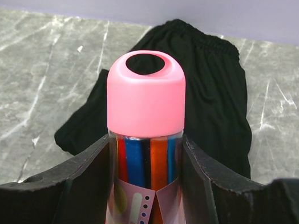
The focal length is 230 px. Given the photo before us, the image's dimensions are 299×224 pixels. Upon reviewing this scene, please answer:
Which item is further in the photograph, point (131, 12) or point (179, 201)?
point (131, 12)

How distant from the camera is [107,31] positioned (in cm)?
46.7

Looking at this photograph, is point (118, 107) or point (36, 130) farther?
point (36, 130)

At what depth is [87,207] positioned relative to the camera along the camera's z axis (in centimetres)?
9.1

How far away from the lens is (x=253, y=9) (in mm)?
402

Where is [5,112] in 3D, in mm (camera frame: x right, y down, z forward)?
(-241, 0, 376)

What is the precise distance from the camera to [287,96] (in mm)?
379

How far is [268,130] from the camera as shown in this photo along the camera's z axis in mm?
349

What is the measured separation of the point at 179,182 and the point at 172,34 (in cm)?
33.0

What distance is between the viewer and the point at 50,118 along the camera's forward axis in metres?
0.37

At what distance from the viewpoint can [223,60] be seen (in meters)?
0.37

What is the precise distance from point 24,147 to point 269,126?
15.17 inches

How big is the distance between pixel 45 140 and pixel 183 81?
0.30m

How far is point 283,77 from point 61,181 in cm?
43.4

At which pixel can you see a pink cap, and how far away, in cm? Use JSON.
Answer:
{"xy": [147, 98], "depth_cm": 10.5}

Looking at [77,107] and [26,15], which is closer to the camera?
[77,107]

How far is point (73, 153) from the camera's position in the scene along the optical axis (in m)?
0.32

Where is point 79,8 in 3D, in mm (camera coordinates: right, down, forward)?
(-150, -221, 480)
